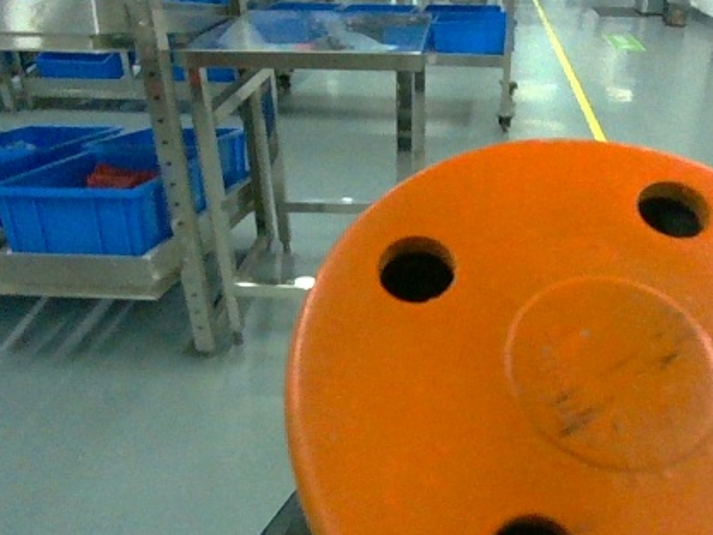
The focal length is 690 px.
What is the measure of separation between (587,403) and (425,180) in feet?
0.12

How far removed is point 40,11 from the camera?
136.9 centimetres

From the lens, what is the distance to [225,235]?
1788 mm

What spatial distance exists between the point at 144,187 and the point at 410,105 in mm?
624

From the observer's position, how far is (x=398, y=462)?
0.242 feet

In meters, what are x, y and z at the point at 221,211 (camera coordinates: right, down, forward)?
(-0.327, -0.136, 1.759)

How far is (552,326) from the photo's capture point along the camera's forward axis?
8.0 cm

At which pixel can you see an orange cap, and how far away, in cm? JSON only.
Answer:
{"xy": [621, 431], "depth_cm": 7.2}

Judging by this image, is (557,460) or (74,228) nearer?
(557,460)

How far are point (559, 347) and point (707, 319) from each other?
0.060 ft

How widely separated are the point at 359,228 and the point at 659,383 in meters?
0.04

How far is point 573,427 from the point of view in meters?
0.07

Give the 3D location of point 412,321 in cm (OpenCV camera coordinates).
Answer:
(0.7, 0.7, 8.4)

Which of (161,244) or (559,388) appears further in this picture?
(161,244)

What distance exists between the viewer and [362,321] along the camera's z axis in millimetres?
84

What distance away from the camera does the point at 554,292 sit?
0.08 m

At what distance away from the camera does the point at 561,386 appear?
0.08 metres

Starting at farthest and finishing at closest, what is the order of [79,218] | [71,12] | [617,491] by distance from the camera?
[79,218] > [71,12] > [617,491]
